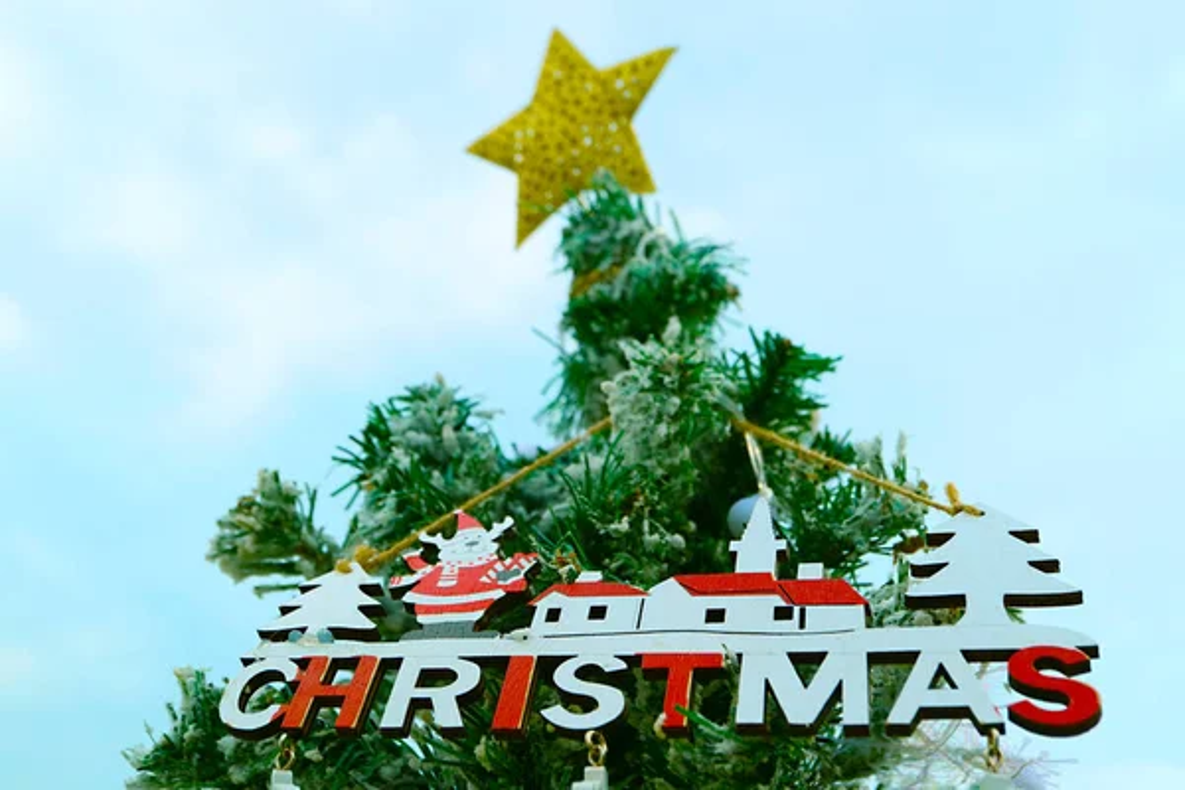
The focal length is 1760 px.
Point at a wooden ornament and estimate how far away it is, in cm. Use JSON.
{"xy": [676, 640], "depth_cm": 53.3}
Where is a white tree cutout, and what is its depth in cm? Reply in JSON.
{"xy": [986, 569], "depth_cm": 53.7}
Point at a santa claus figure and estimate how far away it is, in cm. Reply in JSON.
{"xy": [461, 579], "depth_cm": 57.9}
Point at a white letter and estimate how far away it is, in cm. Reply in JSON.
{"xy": [802, 696], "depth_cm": 50.7}
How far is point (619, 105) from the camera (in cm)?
85.4
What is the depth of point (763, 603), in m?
0.54
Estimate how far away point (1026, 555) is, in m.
0.54
